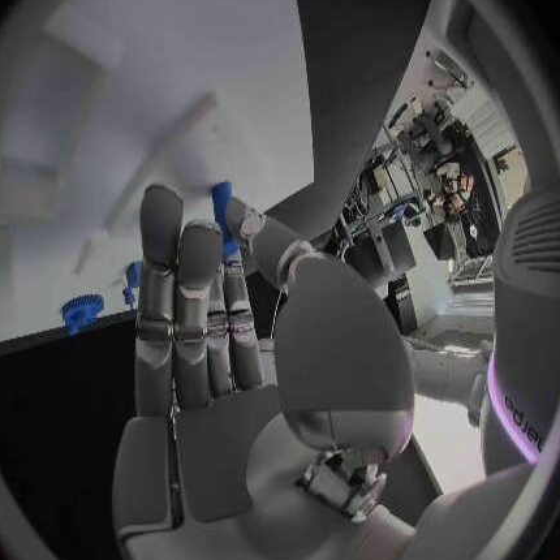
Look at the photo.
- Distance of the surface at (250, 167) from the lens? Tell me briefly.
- Approximately 5.3 inches.
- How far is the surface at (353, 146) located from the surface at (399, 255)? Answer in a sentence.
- I'd say 45.6 inches.
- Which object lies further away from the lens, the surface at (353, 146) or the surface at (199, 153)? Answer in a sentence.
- The surface at (353, 146), it's more distant.
